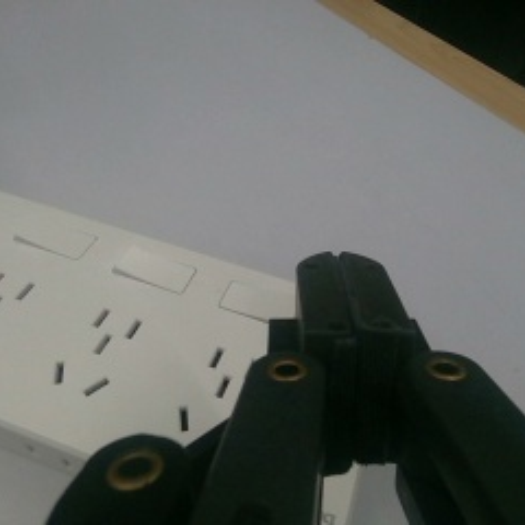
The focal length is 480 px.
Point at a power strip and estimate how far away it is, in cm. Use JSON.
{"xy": [40, 318], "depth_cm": 16.6}
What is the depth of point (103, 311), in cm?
17.0
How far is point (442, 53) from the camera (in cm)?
44.7
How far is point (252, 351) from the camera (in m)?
0.16
